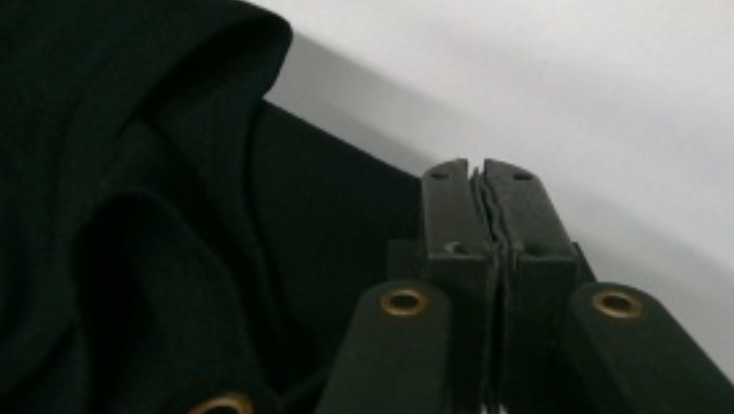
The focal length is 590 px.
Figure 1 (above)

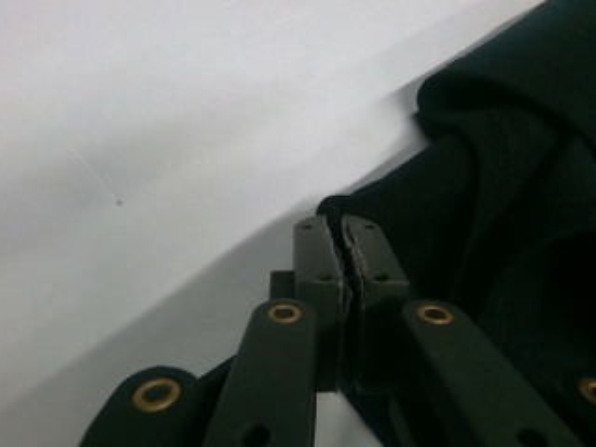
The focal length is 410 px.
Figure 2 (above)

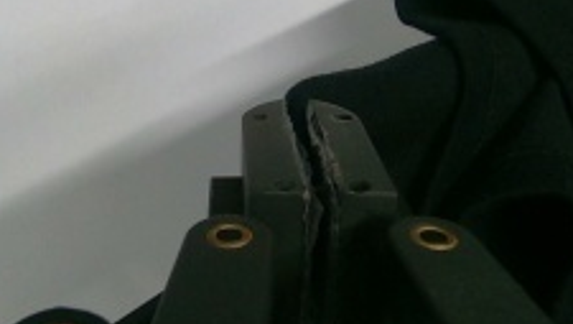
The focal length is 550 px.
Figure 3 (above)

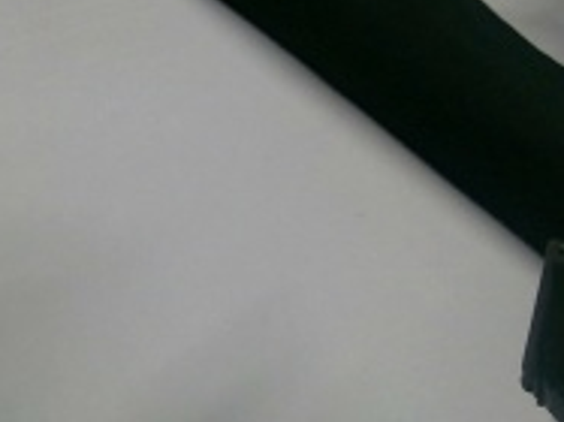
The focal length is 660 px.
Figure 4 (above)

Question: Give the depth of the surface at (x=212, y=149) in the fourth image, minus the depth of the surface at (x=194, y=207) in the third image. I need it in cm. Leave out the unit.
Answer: 6.5

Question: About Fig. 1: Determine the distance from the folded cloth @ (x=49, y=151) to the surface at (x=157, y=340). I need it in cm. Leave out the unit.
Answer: 7.8

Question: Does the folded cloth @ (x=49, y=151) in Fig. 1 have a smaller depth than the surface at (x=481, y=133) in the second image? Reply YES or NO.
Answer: NO

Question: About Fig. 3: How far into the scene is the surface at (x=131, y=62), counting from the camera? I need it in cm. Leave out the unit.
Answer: 19.8

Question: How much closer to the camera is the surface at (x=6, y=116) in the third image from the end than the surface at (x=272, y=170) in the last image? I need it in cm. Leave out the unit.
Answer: 14.6

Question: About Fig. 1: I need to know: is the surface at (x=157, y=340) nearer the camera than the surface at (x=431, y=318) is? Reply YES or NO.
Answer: NO

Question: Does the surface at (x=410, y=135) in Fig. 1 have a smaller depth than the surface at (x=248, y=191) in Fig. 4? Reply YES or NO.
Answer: YES

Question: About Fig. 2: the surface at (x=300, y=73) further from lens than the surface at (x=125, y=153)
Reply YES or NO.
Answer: YES

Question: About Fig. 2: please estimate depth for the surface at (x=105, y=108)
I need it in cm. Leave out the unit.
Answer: 11.9

